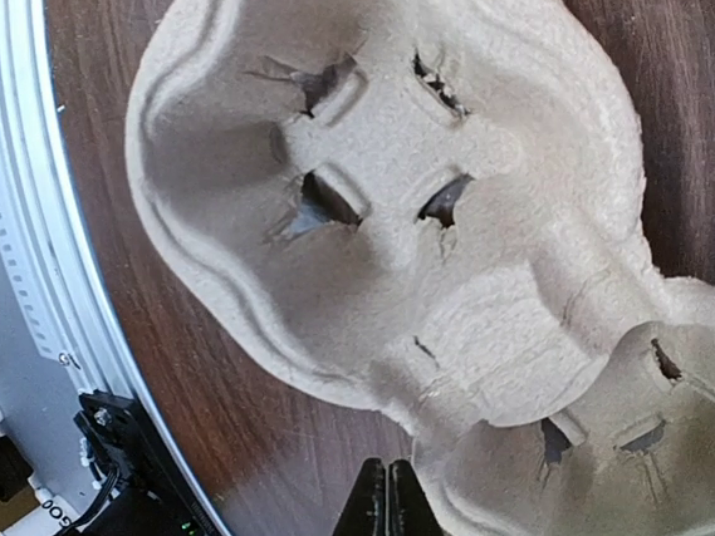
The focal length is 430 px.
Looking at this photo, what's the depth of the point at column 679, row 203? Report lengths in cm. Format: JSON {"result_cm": 9.3}
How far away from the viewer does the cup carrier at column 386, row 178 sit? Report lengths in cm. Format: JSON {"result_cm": 11.9}
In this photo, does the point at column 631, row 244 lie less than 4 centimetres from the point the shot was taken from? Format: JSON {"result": false}
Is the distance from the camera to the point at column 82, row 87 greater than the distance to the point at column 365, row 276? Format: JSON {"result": true}
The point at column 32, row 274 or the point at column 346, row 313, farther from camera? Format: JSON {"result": "point at column 32, row 274"}
